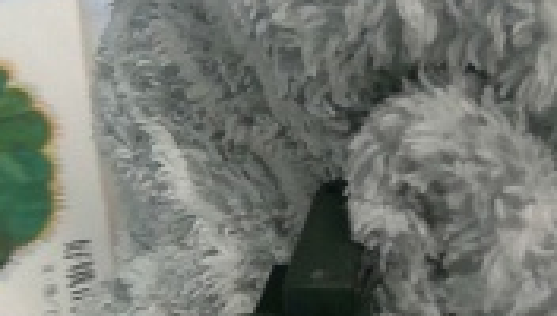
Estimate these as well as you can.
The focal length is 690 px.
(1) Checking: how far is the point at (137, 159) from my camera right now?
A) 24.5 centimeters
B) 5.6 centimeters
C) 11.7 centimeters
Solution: C
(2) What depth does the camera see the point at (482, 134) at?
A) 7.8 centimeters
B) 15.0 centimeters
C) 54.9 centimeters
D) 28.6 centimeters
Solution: A
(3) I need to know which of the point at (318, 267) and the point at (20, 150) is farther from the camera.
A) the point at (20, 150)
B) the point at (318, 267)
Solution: A
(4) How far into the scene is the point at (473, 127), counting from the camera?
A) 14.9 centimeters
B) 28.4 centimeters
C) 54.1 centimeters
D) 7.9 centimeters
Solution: D
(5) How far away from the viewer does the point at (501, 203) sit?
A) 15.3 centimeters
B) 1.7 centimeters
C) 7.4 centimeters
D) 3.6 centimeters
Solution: C
